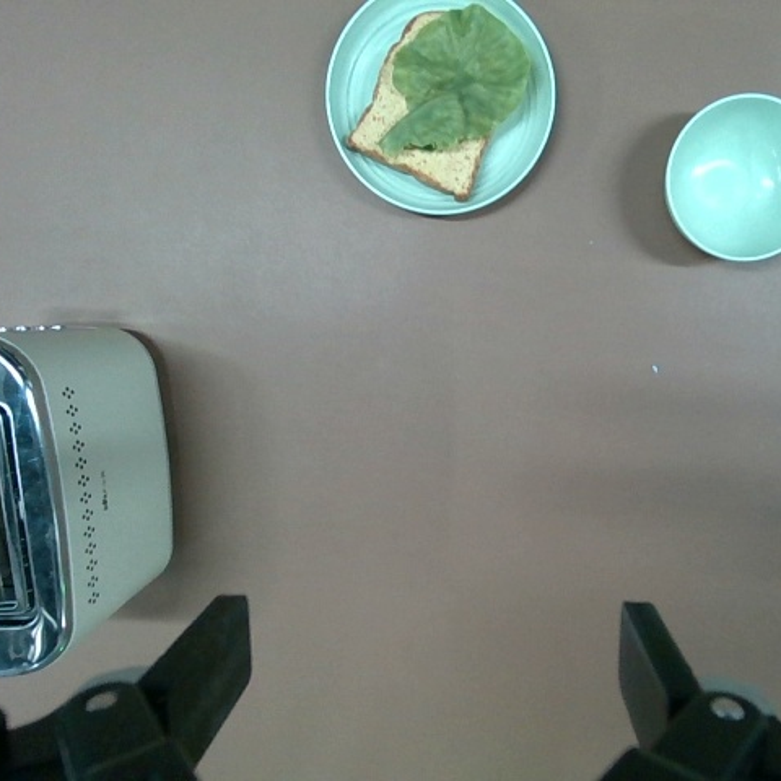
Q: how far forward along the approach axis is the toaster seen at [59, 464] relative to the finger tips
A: 28 cm.
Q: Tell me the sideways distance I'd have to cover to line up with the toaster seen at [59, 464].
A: Looks like 29 cm left.
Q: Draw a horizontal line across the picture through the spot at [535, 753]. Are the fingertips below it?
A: No.
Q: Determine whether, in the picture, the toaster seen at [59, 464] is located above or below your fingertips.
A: The toaster seen at [59, 464] appears above the fingertips in the picture.
